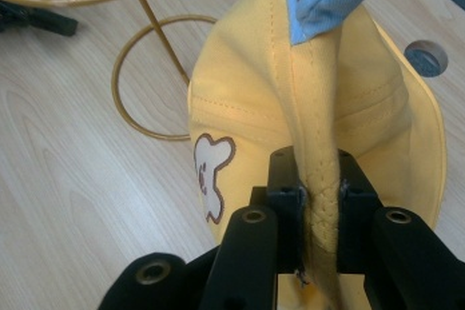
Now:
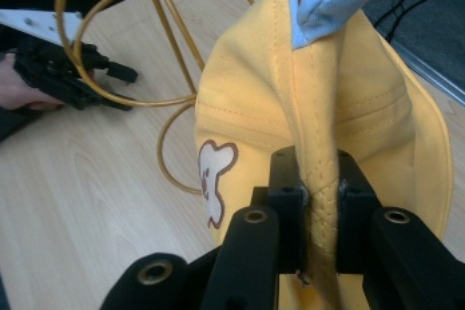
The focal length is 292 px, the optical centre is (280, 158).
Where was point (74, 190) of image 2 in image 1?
[10, 137]
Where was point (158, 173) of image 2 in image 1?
[115, 114]
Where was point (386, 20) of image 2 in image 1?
out of view
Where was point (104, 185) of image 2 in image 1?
[49, 130]
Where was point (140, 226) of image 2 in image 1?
[98, 179]
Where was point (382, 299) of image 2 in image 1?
on the gripper
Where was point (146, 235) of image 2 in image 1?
[105, 190]
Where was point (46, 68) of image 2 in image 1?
out of view
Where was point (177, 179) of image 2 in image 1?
[138, 122]
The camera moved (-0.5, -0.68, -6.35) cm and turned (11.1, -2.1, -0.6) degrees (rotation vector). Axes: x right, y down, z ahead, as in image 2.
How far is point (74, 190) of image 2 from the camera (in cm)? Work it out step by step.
Same point in image 1: (10, 137)
Lens distortion: small
With the camera's turn undone = (10, 137) rotated by (-11.1, 2.1, 0.6) degrees = (28, 191)
Shift in x = 28 - 74 = -46 px
Pixels from centre = 28 - 280 = -252 px
Depth = (focal length · move right - pixels from centre · move ahead) / shift = (292 · (-0.5) - (-252) · (-6.35)) / (-46) = (-146 - 1600.2) / (-46) = -1746.2 / (-46) = 38.0 cm
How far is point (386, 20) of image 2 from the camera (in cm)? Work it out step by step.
Same point in image 1: out of view, so can't triangulate
Depth ≈ 137.7 cm
